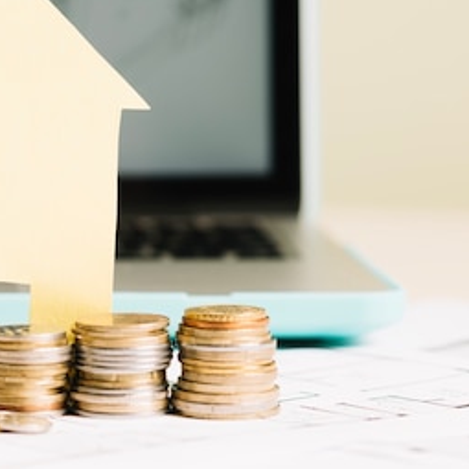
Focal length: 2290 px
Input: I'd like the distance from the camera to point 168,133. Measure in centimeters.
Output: 80.4 centimeters.
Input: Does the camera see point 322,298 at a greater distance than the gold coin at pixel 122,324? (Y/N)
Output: Y.
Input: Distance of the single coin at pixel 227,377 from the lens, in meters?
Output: 0.524 meters.
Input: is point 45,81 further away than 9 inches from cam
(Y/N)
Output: Y.
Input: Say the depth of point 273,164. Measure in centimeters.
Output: 80.2 centimeters.
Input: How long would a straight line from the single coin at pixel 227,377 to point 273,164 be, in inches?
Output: 11.3 inches.
